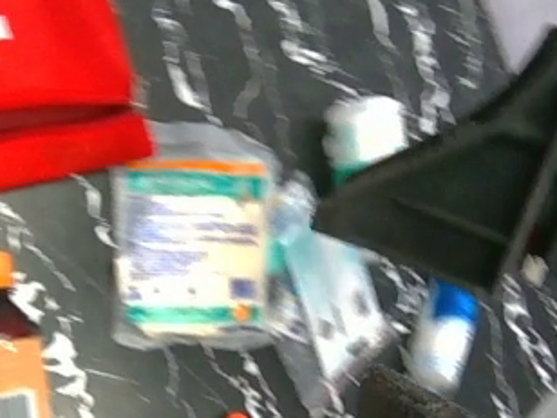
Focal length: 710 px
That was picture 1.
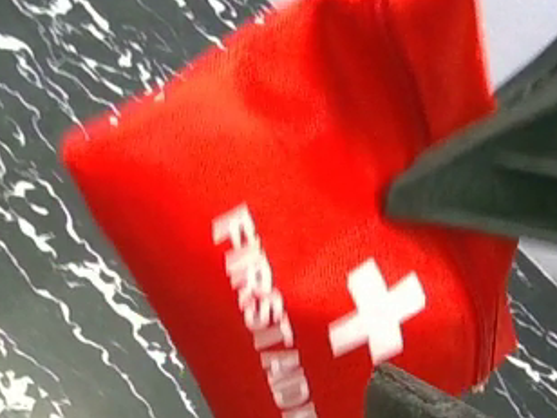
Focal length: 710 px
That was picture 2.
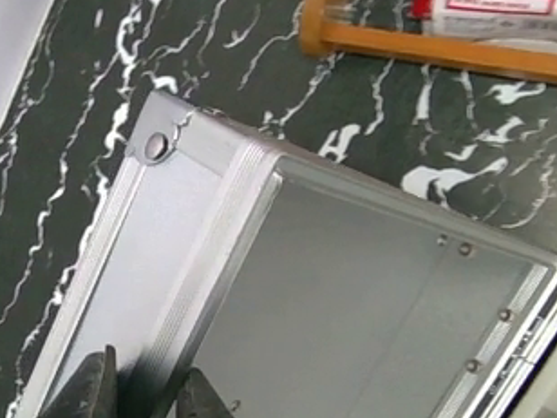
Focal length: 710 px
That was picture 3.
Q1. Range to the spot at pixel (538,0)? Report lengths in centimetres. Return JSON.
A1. {"answer_cm": 32.6}

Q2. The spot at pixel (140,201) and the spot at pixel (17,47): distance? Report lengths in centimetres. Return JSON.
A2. {"answer_cm": 35.7}

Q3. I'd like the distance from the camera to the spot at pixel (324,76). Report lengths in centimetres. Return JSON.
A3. {"answer_cm": 39.5}

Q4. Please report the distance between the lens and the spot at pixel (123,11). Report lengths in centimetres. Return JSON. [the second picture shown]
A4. {"answer_cm": 65.8}

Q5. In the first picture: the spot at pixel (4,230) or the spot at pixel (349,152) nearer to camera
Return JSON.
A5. {"answer": "spot at pixel (4,230)"}

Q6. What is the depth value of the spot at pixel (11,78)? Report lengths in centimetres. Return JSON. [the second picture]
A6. {"answer_cm": 53.9}

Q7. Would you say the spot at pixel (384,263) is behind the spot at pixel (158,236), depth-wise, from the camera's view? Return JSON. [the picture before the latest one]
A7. {"answer": true}

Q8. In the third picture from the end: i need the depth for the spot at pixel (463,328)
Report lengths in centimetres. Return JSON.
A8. {"answer_cm": 50.5}

